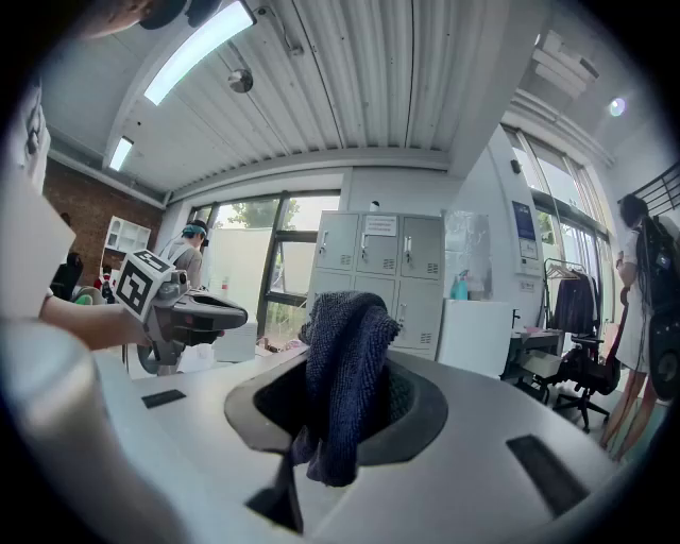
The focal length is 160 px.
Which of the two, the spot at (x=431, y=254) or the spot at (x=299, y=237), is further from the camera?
The spot at (x=299, y=237).

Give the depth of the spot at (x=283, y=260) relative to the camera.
212 cm.

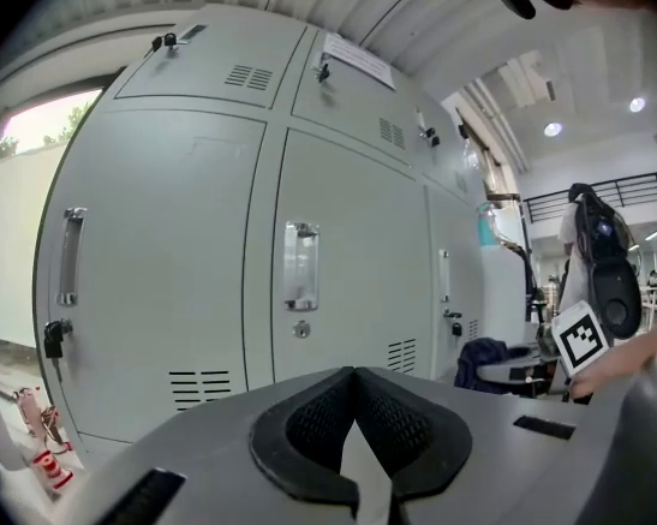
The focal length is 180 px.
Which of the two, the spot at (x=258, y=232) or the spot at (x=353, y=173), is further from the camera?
The spot at (x=353, y=173).

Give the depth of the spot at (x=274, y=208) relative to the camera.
22 cm.

